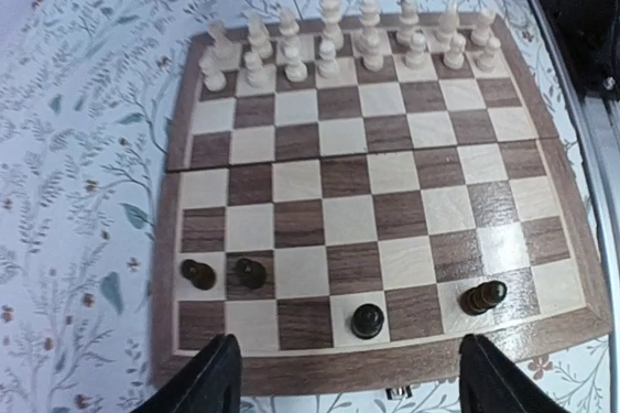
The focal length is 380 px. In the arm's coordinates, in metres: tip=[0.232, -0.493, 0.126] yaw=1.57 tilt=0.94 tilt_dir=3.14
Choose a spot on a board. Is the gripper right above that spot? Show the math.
Board: at (380, 194)
Where the gripper would land: (350, 354)
Gap right in the picture: about 0.019 m
Gap up in the picture: about 0.095 m
Picture right, in the arm's axes = (cos(yaw), sin(yaw)) = (cos(1.57), sin(1.57)) = (0.001, 1.000)
Picture up, in the arm's axes = (-sin(yaw), cos(yaw)) = (-1.000, 0.001)
Move = gap right * picture right + gap up * picture up = 0.019 * (0.001, 1.000) + 0.095 * (-1.000, 0.001) = (-0.095, 0.019) m
Target = tip + move = (0.232, -0.493) + (-0.095, 0.019) = (0.137, -0.474) m
Length of the move = sqrt((-0.095)^2 + 0.019^2) = 0.097 m
Lined up (within 0.02 m)? 0.097 >= 0.02, so no
